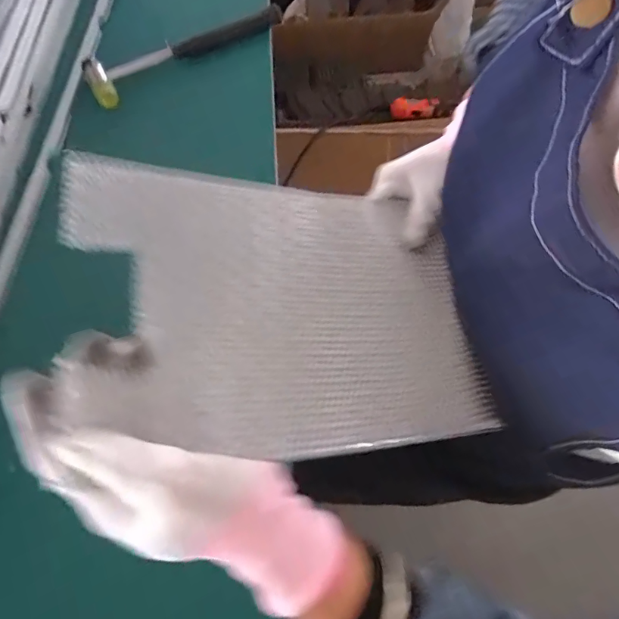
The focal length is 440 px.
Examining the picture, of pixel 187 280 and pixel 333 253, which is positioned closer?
pixel 187 280

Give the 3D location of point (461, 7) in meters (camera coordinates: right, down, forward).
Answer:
(0.267, -0.531, 0.751)

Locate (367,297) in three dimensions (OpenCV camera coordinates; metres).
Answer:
(0.045, -0.010, 0.342)

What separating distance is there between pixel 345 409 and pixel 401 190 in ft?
0.641

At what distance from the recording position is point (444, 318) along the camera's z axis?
1.219 ft

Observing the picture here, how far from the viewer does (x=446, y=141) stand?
37.5cm

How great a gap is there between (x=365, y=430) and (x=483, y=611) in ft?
0.373

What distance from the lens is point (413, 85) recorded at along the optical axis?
0.908m

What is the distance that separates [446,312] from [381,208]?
0.104m

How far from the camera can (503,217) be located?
229 mm

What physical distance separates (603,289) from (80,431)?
9.30 inches

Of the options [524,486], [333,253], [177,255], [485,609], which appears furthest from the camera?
[524,486]

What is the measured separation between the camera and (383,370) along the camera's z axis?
331 mm

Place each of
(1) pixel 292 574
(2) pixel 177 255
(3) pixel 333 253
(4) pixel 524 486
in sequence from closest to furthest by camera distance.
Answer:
(1) pixel 292 574 → (2) pixel 177 255 → (3) pixel 333 253 → (4) pixel 524 486

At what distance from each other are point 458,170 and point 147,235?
20.5 cm

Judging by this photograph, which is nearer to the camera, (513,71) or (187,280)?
(513,71)

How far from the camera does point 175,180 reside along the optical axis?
0.304 meters

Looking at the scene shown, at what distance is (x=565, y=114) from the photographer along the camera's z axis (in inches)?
7.97

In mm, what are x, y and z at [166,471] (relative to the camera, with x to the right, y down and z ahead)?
(-63, 71, 194)

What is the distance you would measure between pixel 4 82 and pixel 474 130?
1.596 ft

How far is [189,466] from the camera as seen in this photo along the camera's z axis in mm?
200

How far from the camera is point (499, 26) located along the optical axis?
1.216ft
